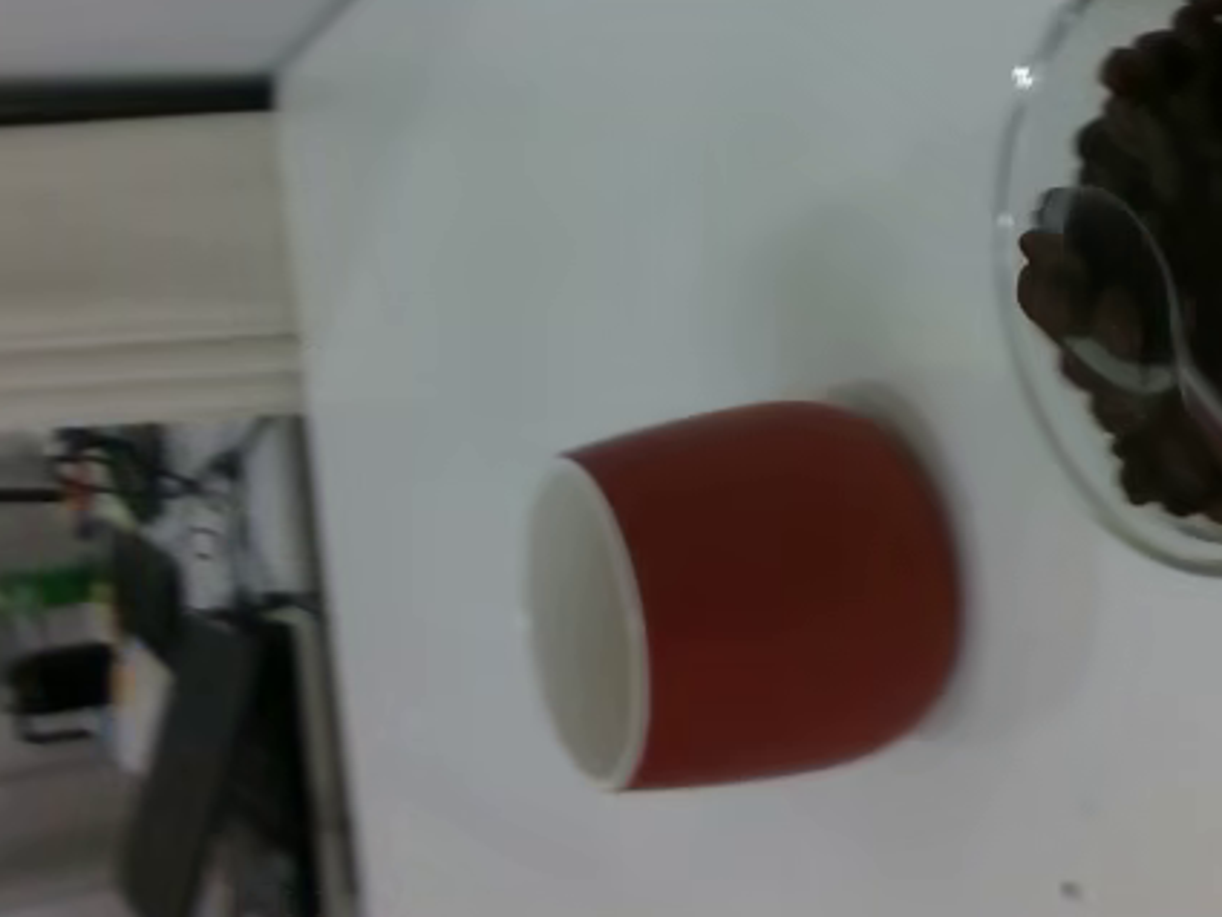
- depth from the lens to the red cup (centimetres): 40
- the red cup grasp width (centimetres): 11
